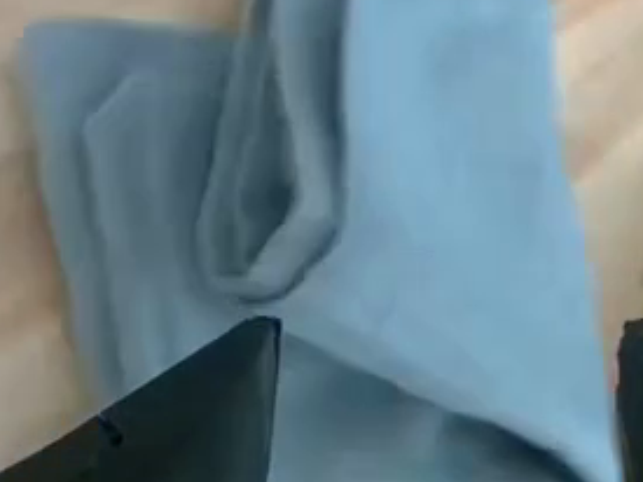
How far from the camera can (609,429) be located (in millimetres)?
164

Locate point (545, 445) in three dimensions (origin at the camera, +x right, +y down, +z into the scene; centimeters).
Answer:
(4.7, 4.2, 15.5)

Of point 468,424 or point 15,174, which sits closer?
point 15,174

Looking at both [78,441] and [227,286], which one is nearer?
[78,441]

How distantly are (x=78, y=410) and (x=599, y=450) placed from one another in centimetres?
10.7

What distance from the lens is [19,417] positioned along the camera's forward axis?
115mm

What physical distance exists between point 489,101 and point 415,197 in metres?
0.037

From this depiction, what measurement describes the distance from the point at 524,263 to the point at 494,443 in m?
0.039

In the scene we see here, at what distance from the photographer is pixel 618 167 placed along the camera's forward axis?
0.853 ft

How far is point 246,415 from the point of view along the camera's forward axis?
0.292 feet

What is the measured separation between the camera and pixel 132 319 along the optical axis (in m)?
0.130

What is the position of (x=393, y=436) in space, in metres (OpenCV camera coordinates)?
(0.015, 0.039, 0.152)

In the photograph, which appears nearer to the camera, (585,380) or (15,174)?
(15,174)

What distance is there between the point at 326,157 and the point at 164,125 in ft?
0.100

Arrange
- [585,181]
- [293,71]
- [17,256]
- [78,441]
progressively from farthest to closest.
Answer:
[585,181] → [293,71] → [17,256] → [78,441]

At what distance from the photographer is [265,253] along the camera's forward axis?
0.445ft

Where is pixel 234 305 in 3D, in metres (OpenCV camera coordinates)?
(-0.015, 0.012, 0.141)

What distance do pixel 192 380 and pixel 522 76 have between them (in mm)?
123

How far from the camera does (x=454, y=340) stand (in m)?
0.145

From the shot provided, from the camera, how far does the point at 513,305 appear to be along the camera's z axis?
0.156 meters

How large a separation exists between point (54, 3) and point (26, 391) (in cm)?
6.7

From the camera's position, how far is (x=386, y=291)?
13.9 centimetres

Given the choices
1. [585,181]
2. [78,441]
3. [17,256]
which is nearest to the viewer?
[78,441]
